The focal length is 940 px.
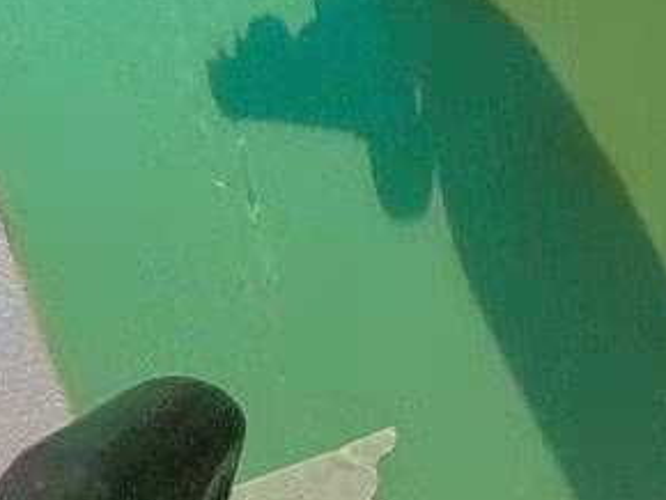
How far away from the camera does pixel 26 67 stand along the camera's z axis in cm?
18.9

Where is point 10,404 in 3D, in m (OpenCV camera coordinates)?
(-0.068, 0.033, 0.205)

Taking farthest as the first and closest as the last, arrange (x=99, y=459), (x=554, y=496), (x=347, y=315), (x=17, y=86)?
1. (x=554, y=496)
2. (x=347, y=315)
3. (x=17, y=86)
4. (x=99, y=459)

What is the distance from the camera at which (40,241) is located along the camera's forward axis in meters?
0.198

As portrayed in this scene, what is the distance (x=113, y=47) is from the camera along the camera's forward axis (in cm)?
19.2

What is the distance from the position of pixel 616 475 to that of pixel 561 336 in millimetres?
51

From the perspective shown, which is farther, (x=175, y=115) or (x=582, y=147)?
(x=582, y=147)

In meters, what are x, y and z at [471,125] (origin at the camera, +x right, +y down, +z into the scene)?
(0.032, -0.028, 0.216)

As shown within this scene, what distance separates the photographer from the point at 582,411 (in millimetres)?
247

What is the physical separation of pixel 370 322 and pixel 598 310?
6.3 centimetres

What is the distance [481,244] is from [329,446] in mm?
62

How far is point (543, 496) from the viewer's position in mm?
252

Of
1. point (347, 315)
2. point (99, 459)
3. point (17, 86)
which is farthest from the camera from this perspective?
point (347, 315)

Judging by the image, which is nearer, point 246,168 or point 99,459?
point 99,459

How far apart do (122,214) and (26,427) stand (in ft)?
0.169

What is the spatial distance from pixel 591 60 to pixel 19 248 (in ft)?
0.436

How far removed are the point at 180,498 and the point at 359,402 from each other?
14.5cm

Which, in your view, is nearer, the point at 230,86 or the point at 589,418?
the point at 230,86

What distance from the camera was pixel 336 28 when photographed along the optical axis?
20.2 centimetres

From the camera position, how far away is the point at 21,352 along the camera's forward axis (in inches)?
7.97

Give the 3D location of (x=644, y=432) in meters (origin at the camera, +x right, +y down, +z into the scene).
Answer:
(0.088, 0.052, 0.256)

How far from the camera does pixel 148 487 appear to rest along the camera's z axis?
78 mm

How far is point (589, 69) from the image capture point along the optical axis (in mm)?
220
